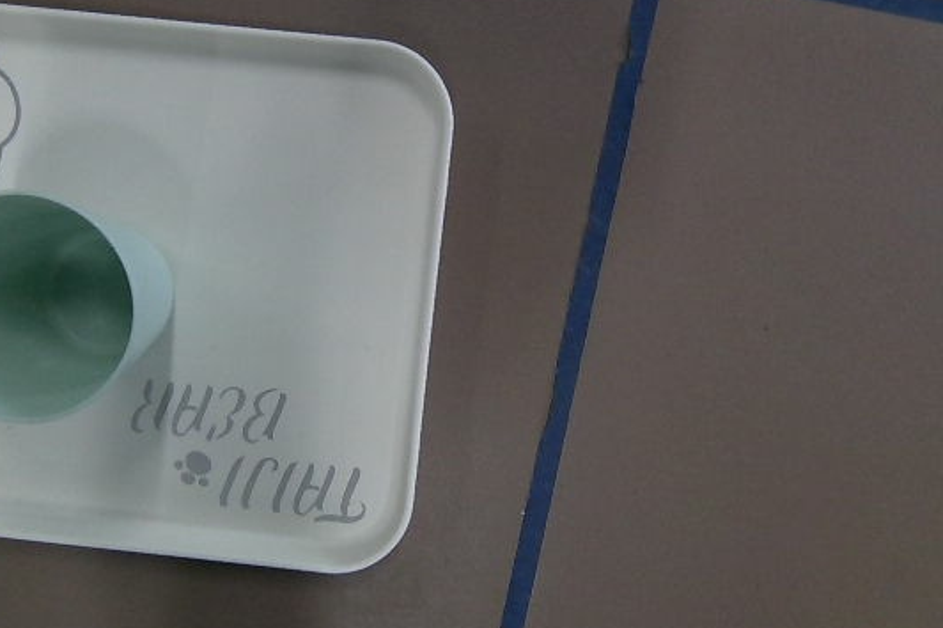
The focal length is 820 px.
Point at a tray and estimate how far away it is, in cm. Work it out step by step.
Location: (279, 158)
Opposite edges: (84, 545), (134, 19)
Apparent size = √((134 - 84)² + (545 - 19)²) = 528 px
Actual size ≈ 22.5 cm
Distance from the camera = focal length × actual size / apparent size = 820 × 22.5 / 528 = 34.9 cm
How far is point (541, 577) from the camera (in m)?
0.358
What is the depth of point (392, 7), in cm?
34.2
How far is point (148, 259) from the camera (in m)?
0.344
